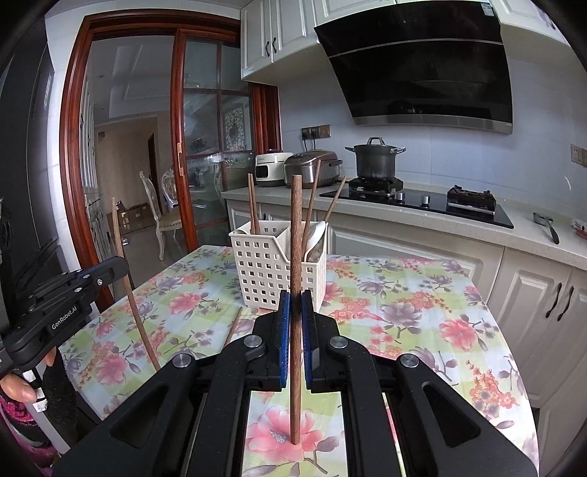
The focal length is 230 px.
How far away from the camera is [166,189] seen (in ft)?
9.980

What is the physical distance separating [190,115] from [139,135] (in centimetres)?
477.6

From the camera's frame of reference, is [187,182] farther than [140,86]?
No

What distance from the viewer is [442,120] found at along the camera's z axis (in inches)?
32.15

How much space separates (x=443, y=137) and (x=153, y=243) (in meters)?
3.797

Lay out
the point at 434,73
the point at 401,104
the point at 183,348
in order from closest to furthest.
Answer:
1. the point at 183,348
2. the point at 434,73
3. the point at 401,104

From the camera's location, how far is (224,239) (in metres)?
1.743

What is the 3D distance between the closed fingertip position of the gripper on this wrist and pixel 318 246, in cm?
26.7

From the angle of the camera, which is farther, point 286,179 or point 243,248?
point 286,179

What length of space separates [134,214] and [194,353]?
585.1 centimetres

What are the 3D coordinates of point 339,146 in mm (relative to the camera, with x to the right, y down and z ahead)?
(297, -633, 1387)

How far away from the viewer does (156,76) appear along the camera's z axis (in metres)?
2.526

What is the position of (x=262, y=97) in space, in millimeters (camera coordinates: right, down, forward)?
(-268, -1203, 1583)

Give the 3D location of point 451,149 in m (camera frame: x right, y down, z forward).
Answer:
(0.822, -0.486, 0.905)

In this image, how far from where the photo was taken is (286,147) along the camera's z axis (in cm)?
172.0

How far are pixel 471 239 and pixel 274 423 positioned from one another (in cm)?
68.5

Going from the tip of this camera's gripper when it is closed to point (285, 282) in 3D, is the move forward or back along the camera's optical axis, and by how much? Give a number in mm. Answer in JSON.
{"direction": "forward", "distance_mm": 235}

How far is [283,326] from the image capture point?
0.090 metres

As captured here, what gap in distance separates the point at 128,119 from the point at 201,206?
4.047 m

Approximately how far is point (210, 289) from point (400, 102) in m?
1.164

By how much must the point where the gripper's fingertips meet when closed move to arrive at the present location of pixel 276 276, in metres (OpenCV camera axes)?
(-0.031, 0.018, 0.235)

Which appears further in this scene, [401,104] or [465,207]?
[401,104]

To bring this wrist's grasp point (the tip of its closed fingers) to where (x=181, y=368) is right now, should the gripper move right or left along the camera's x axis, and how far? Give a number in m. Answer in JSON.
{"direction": "left", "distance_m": 0.040}

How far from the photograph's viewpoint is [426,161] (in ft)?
3.400

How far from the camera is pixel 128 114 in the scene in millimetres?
3074

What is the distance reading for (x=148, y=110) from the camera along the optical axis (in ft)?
11.083

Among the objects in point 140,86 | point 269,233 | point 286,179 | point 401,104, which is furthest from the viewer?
point 140,86
